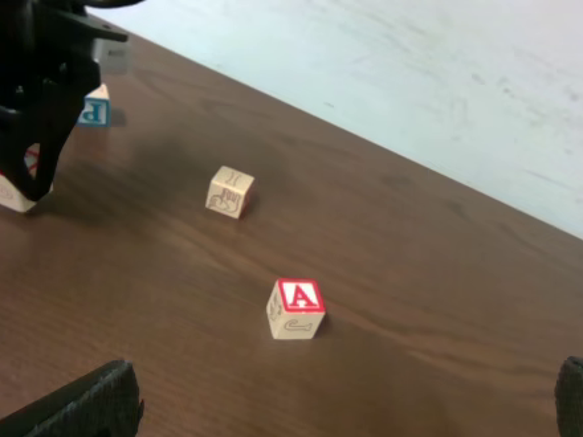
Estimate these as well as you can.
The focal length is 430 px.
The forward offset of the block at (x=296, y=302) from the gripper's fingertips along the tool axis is 172 millimetres.
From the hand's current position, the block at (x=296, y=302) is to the left.
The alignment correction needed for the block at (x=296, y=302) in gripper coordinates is 31 millimetres left and 89 millimetres down.
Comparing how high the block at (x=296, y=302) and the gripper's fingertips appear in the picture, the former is higher.
